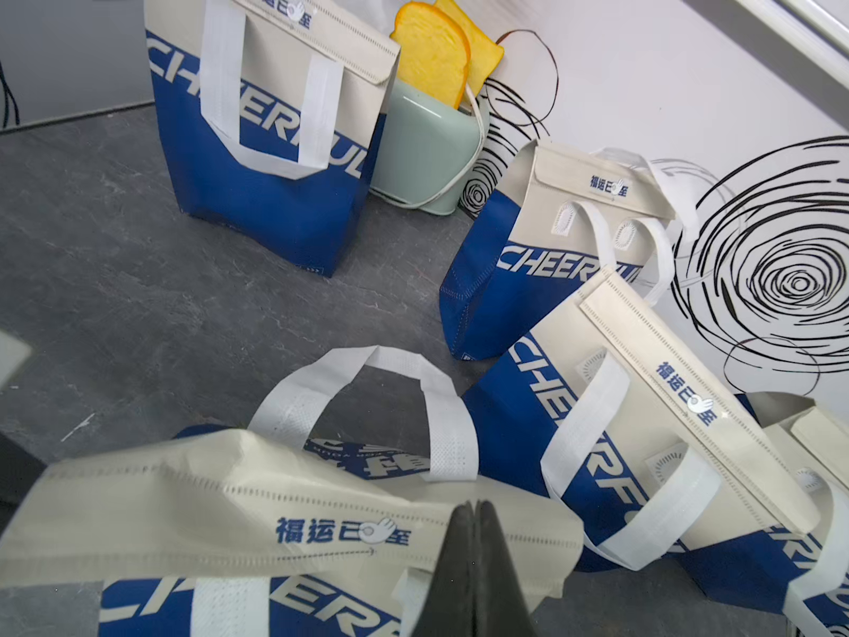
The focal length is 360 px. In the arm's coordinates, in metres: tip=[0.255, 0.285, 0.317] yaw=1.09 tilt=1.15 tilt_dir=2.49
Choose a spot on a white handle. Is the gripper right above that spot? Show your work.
White handle: at (321, 104)
Where the gripper would land: (418, 549)
Error right in the image: about -0.107 m
Error up in the image: about 0.279 m
Image right, in the arm's axes = (cos(yaw), sin(yaw)) = (cos(1.09), sin(1.09)) = (0.462, 0.887)
Image up, in the arm's axes = (-sin(yaw), cos(yaw)) = (-0.887, 0.462)
Move = error right * image right + error up * image up = -0.107 * (0.462, 0.887) + 0.279 * (-0.887, 0.462) = (-0.297, 0.034) m
New position = tip + move = (0.255, 0.285) + (-0.297, 0.034) = (-0.042, 0.319) m
Distance to move = sqrt((-0.297)^2 + 0.034^2) = 0.299 m
Lined up (within 0.02 m)? 0.299 >= 0.02, so no
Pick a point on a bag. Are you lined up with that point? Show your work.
Bag: at (268, 171)
Where the gripper would land: (418, 549)
Error right in the image: about -0.144 m
Error up in the image: about 0.259 m
Image right, in the arm's axes = (cos(yaw), sin(yaw)) = (cos(1.09), sin(1.09)) = (0.462, 0.887)
Image up, in the arm's axes = (-sin(yaw), cos(yaw)) = (-0.887, 0.462)
Move = error right * image right + error up * image up = -0.144 * (0.462, 0.887) + 0.259 * (-0.887, 0.462) = (-0.296, -0.008) m
New position = tip + move = (0.255, 0.285) + (-0.296, -0.008) = (-0.041, 0.277) m
Distance to move = sqrt((-0.296)^2 + (-0.008)^2) = 0.296 m
Lined up (within 0.02 m)? 0.296 >= 0.02, so no
